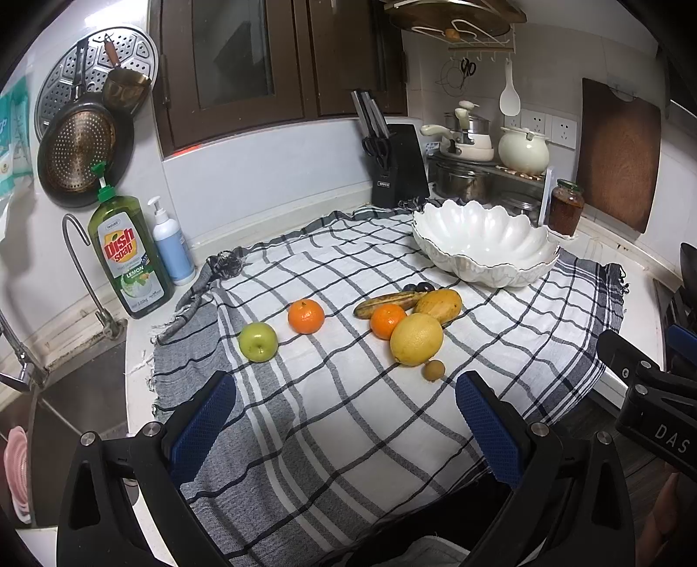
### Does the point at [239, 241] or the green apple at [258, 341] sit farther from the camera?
point at [239, 241]

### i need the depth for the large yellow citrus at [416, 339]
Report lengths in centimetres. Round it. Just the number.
27

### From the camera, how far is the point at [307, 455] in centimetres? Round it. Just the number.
22

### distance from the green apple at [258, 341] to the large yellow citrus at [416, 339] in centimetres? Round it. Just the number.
18

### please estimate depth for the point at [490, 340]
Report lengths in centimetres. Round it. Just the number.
31

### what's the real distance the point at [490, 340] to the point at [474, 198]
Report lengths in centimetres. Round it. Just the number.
57

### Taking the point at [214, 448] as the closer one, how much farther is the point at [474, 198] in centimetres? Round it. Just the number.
49

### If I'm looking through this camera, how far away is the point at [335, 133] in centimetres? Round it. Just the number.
60

